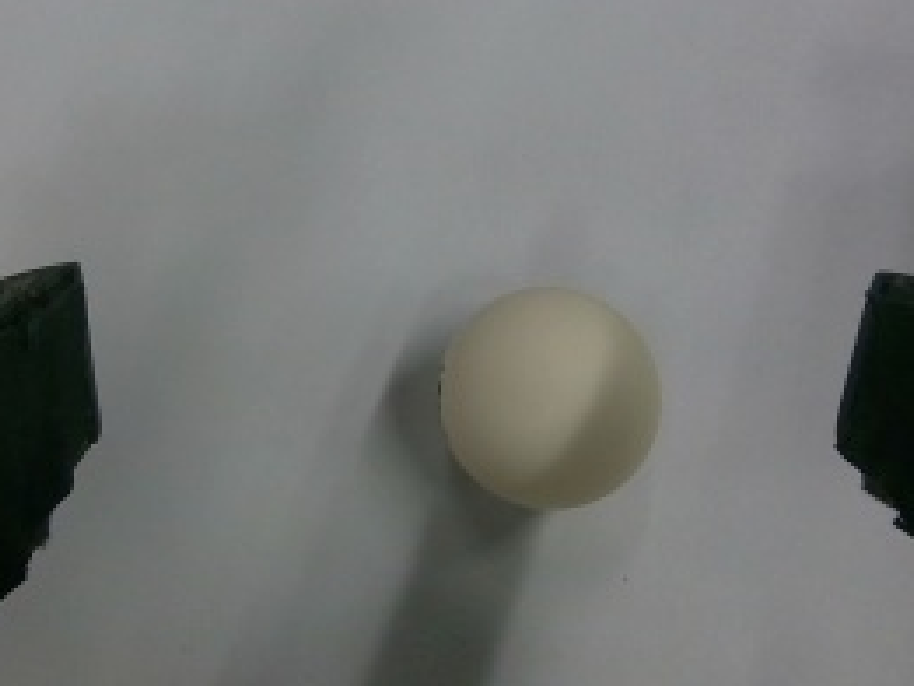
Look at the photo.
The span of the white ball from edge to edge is 3.8 centimetres.
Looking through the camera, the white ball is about 12.3 centimetres away.
